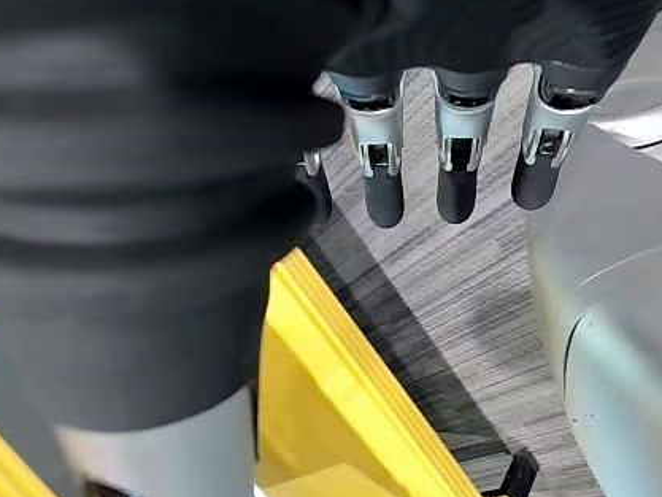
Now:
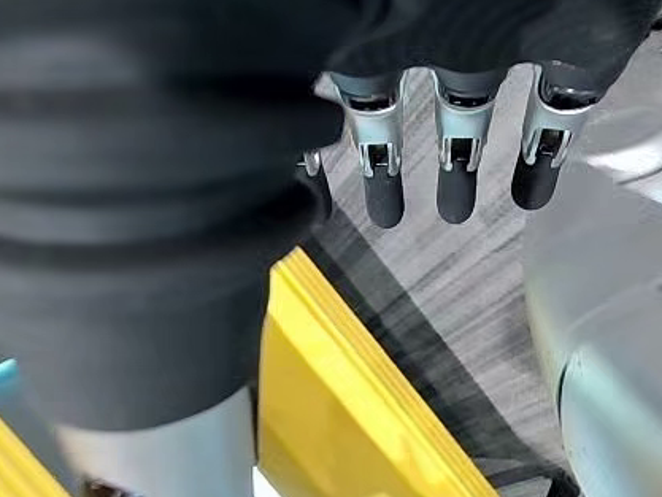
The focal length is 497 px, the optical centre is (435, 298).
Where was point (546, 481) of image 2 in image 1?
[507, 457]
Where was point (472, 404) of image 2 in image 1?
[439, 379]
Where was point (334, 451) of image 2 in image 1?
[298, 421]
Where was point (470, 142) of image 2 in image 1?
on the gripper
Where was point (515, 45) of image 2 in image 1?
on the gripper
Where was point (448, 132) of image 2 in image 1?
on the gripper
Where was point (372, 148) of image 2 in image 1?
on the gripper
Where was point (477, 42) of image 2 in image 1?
on the gripper
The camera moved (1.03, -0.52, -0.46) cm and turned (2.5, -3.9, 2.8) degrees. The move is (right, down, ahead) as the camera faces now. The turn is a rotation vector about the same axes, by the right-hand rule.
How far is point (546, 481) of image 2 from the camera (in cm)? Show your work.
In image 1: (507, 457)
Lens distortion: small
With the camera's turn undone = (507, 457) rotated by (-2.5, 3.9, -2.8) degrees = (552, 479)
Disparity in x = 552 − 546 = 6 px, too small to triangulate
Estimated depth ≈ 87.1 cm
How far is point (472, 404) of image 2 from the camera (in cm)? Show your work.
In image 1: (439, 379)
Lens distortion: small
With the camera's turn undone = (439, 379) rotated by (-2.5, 3.9, -2.8) degrees = (478, 401)
Disparity in x = 478 − 472 = 6 px, too small to triangulate
Estimated depth ≈ 87.4 cm
